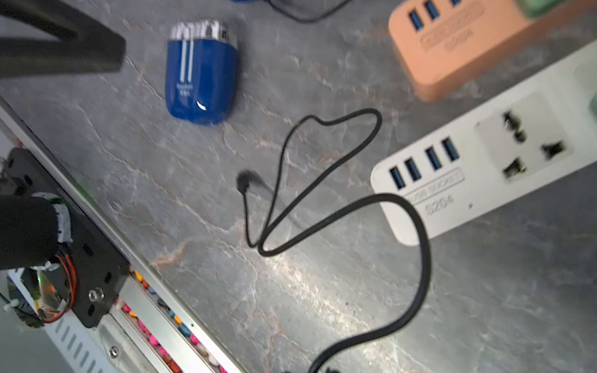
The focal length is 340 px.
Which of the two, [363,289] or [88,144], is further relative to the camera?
[88,144]

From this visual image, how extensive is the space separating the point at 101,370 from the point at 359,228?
273 millimetres

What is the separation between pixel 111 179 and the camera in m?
0.327

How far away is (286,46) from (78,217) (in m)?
0.246

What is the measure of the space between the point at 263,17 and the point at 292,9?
0.080 feet

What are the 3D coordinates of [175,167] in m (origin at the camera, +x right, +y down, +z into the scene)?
(-0.105, -0.015, 0.299)

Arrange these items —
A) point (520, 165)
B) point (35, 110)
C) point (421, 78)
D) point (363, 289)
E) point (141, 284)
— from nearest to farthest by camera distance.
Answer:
point (520, 165) < point (421, 78) < point (363, 289) < point (141, 284) < point (35, 110)

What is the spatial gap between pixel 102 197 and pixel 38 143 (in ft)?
0.380

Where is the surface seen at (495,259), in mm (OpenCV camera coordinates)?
(118, 41, 201)

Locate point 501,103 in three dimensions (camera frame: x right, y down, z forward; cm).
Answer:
(10.7, -4.0, 18.0)

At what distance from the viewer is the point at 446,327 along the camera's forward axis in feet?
0.682

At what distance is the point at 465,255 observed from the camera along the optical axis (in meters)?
0.207

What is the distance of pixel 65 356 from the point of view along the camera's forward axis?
333 mm

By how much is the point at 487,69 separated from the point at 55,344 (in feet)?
1.429

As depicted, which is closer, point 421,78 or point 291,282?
point 421,78

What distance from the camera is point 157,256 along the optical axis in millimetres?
299

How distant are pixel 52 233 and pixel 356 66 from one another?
30.4 cm

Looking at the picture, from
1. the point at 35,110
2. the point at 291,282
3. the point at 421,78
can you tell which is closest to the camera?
the point at 421,78

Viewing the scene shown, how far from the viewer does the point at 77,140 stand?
350mm

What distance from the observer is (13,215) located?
29.6 cm

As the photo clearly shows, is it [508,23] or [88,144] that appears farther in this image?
[88,144]

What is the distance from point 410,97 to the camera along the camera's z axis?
22.8 centimetres

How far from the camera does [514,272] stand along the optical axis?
197mm
